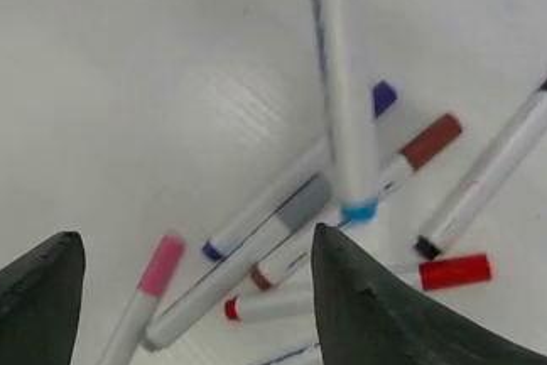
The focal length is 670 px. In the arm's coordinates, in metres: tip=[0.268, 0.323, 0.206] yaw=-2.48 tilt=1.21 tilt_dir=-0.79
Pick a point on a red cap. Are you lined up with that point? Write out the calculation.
Red cap: pixel (461, 271)
Spot straight below the gripper: (328, 314)
Offset right in the picture ≈ 0.061 m
Offset up in the picture ≈ 0.015 m
Picture right, in the arm's axes = (cos(yaw), sin(yaw)) = (cos(-2.48), sin(-2.48)) = (-0.789, -0.614)
Picture up, in the arm's axes = (-sin(yaw), cos(yaw)) = (0.614, -0.789)
Move = offset right × picture right + offset up × picture up = 0.061 × (-0.789, -0.614) + 0.015 × (0.614, -0.789) = (-0.039, -0.049) m
Goal = tip + move = (0.268, 0.323) + (-0.039, -0.049) = (0.229, 0.274) m
Length of the move = √((-0.039)² + (-0.049)²) = 0.063 m
Lined up (within 0.02 m)? 0.063 ≥ 0.02, so no
